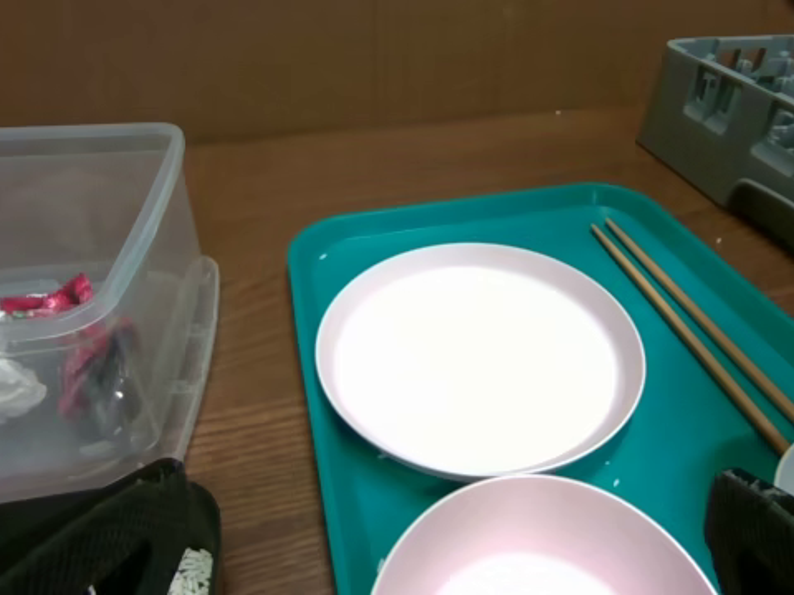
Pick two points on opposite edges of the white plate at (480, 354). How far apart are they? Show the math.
Real size ≈ 18.1 cm
Edge pixels: (319, 377), (638, 341)
Size in the image = √((638 − 319)² + (377 − 341)²) = 321 px
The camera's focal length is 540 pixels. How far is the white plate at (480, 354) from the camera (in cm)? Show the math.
Distance = focal length × real size / size in the image = 540 × 18.1 / 321 = 30.4 cm
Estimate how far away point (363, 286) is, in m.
0.34
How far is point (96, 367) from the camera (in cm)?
21.8
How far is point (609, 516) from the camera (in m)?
0.20
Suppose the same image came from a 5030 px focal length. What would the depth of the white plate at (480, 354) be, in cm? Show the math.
Distance = focal length × real size / size in the image = 5030 × 18.1 / 321 = 283.6 cm
